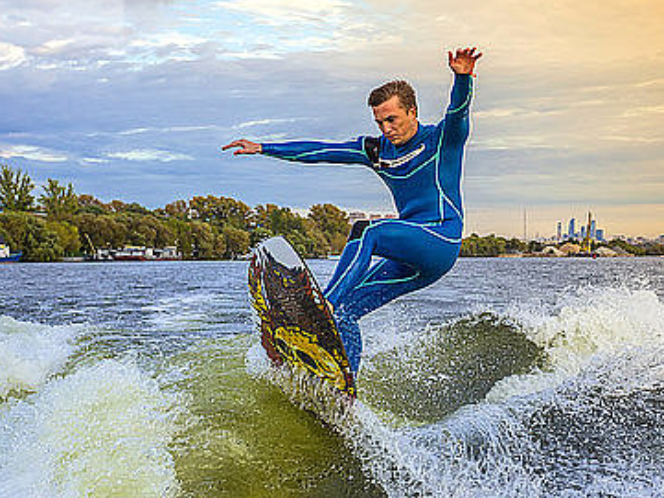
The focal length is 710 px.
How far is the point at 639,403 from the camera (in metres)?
6.95

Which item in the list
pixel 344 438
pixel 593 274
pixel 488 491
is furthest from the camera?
pixel 593 274

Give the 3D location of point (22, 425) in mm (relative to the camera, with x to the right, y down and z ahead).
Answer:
(-1952, 1127, 4707)

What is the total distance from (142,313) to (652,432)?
11.4 metres

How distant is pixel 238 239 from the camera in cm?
6739

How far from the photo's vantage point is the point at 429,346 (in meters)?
9.85

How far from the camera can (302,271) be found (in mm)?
5626

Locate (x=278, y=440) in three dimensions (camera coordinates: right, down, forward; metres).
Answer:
(-0.40, 1.44, 5.38)

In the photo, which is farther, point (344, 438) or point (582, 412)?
point (582, 412)

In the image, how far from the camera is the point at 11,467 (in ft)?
13.2

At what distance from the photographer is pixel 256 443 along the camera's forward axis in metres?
5.27

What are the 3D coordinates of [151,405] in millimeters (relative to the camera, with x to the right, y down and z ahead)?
(-1367, 1199, 5572)

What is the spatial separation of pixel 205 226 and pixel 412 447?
74.0 meters

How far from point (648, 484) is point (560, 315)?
20.2 feet

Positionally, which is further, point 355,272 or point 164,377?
point 164,377

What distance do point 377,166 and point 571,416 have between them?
2.94 meters

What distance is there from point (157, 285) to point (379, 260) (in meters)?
23.5

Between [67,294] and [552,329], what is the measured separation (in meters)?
18.3

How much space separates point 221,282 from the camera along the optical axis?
31031 millimetres

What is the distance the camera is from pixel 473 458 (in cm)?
518

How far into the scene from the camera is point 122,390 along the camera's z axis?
539 cm

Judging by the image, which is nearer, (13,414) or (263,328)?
(13,414)

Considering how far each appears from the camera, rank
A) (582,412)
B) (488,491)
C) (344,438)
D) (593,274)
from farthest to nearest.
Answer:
(593,274) > (582,412) > (344,438) > (488,491)
